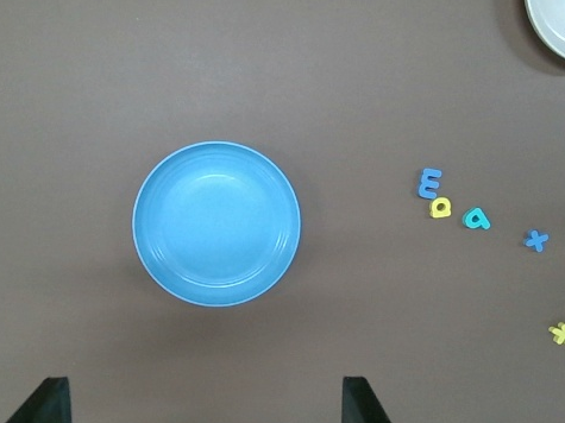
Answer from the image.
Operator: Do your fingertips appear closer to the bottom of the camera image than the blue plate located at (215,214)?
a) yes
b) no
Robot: a) yes
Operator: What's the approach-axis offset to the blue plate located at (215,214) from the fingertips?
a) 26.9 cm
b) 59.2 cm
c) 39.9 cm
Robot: c) 39.9 cm
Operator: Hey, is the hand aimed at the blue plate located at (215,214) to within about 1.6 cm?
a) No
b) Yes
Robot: a) No
